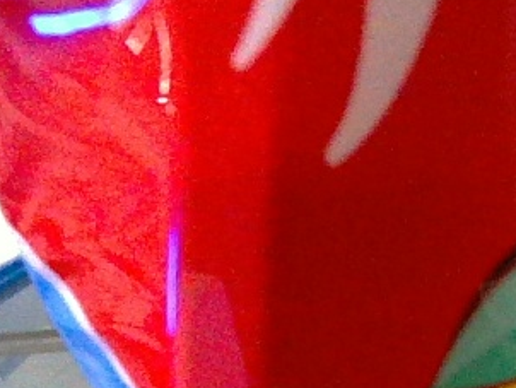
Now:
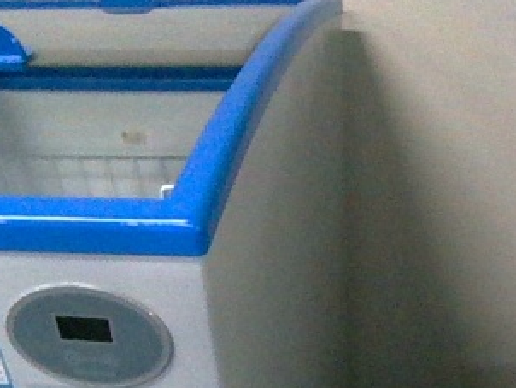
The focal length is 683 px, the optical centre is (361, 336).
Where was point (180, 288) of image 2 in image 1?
out of view
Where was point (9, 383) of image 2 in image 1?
out of view
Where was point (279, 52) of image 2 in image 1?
hidden
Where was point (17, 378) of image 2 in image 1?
out of view
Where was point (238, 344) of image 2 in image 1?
out of view
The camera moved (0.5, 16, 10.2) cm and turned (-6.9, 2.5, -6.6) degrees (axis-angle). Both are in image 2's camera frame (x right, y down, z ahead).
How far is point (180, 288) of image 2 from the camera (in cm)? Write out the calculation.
Same point in image 1: out of view, so can't triangulate
Depth ≈ 43.0 cm
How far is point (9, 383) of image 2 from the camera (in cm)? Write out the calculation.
Same point in image 1: out of view, so can't triangulate
Depth ≈ 48.6 cm
